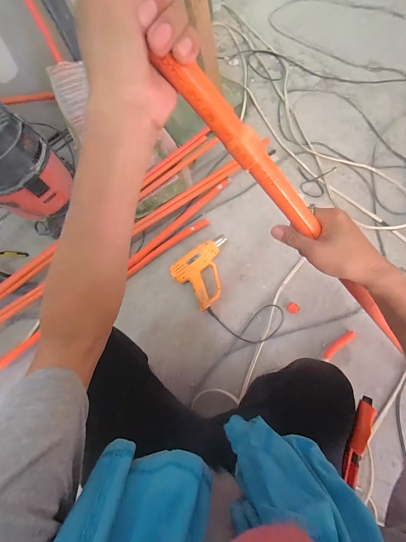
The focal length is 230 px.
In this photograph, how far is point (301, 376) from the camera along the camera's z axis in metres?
0.406

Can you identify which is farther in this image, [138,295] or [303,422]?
[138,295]

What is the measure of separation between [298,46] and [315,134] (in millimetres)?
703

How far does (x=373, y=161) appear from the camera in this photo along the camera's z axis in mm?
975

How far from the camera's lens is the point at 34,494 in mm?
163

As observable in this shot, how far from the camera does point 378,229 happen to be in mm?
872

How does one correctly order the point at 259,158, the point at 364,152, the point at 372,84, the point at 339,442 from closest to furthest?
the point at 259,158 < the point at 339,442 < the point at 364,152 < the point at 372,84

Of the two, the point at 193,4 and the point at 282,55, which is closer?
the point at 193,4

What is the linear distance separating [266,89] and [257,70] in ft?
0.492

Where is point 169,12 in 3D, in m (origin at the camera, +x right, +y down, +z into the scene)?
(-0.023, -0.182, 0.161)

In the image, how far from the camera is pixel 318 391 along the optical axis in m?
0.386

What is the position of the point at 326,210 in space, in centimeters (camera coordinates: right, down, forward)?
(15.4, -7.6, 28.6)

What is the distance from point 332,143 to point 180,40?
43.30 inches

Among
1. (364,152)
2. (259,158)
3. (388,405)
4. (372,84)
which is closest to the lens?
(259,158)

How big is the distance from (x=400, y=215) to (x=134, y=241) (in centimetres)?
104.7

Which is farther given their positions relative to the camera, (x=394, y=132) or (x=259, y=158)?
(x=394, y=132)

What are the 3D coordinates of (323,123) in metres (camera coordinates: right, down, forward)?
(0.557, -0.681, 1.060)

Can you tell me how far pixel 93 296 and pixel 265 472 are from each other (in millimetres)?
243

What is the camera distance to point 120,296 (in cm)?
28.4

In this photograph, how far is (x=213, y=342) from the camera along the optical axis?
0.795 metres

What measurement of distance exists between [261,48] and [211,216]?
1145 millimetres

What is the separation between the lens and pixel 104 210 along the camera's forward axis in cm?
21.5

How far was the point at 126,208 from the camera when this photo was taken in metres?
0.222
